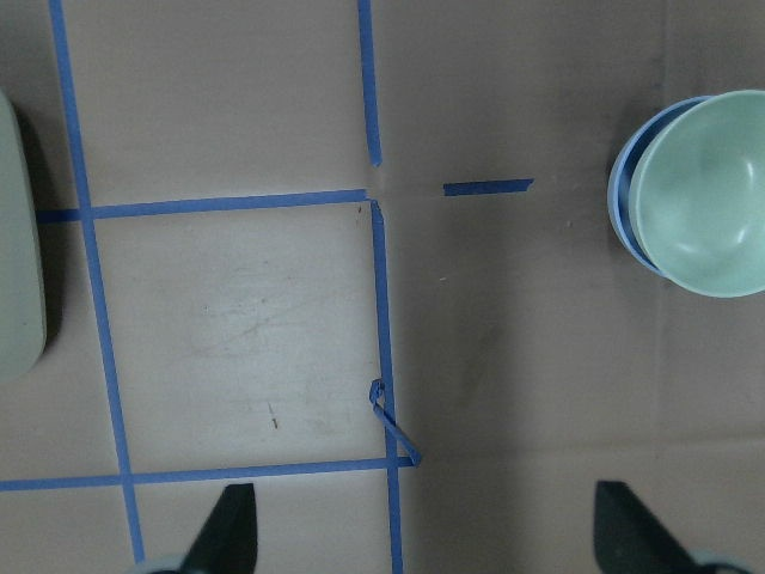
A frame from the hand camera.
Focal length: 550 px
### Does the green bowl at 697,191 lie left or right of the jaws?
right

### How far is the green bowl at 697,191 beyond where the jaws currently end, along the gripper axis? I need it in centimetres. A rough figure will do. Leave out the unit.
29

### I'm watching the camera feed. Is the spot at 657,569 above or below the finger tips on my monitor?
below

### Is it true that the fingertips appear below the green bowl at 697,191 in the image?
yes

